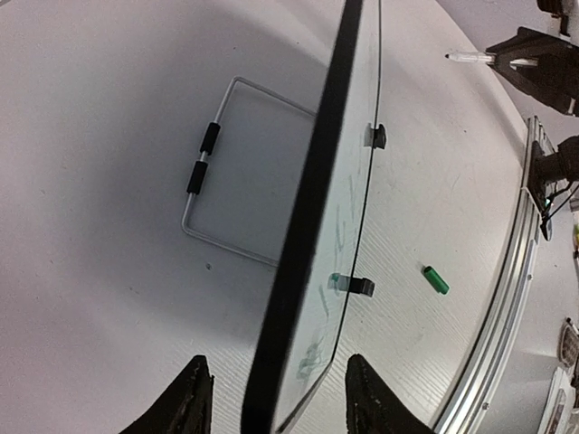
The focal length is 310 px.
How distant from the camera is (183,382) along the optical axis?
2.82 inches

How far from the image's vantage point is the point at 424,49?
446 mm

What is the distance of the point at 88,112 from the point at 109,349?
191 mm

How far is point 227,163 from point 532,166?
65.2 cm

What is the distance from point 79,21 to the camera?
0.225m

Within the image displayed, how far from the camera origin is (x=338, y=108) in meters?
0.066

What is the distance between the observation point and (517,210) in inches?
18.30

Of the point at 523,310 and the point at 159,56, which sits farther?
the point at 523,310

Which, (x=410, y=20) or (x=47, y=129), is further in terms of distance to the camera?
(x=410, y=20)

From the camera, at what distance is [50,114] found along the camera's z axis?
20.1cm

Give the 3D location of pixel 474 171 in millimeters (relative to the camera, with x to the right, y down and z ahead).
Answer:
(302, -63, 416)

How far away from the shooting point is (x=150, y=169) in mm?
229

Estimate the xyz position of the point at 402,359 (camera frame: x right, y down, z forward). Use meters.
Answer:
(0.128, 0.157, 0.285)

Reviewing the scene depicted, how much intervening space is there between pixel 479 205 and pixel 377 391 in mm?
434

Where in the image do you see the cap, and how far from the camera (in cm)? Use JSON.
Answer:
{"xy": [435, 278], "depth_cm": 31.8}

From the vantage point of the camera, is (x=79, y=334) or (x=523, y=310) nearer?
(x=79, y=334)

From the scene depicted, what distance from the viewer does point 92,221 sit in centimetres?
20.2

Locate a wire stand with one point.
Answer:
(201, 163)

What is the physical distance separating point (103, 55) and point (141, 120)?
0.085 m
